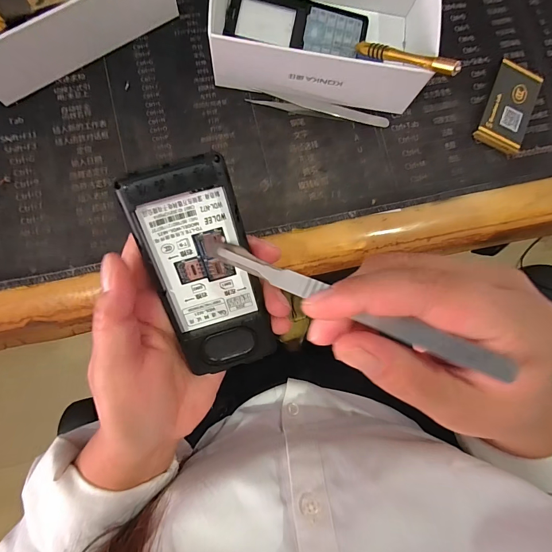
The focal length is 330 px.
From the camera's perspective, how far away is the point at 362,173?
0.300 metres

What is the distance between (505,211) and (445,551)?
28.2 centimetres

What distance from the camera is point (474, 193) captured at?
1.020ft

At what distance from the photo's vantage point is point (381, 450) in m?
0.212

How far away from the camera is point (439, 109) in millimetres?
311

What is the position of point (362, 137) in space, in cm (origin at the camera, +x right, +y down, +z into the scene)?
(7.9, -12.7, 30.4)

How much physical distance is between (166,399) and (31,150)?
0.240 m

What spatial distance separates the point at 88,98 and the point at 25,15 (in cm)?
6.1

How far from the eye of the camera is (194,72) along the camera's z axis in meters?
0.293

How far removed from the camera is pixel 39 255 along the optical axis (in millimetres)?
268

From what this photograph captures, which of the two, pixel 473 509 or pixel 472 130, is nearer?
pixel 473 509

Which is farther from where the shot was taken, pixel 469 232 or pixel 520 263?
pixel 520 263

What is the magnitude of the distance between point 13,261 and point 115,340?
6.67 inches

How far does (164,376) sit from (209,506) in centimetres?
8.9

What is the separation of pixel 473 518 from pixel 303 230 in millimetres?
218

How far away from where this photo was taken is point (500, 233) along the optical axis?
32.2 centimetres

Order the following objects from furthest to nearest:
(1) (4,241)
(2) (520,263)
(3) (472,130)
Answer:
(2) (520,263) → (3) (472,130) → (1) (4,241)

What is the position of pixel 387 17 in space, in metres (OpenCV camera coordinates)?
(0.105, -0.245, 0.315)

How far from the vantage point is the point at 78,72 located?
28.6 centimetres

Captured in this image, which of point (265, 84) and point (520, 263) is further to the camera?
point (520, 263)

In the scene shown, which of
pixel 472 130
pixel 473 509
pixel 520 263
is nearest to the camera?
pixel 473 509

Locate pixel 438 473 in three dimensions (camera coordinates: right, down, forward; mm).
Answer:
(97, 118, 198)

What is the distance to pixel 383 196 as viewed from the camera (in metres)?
0.300
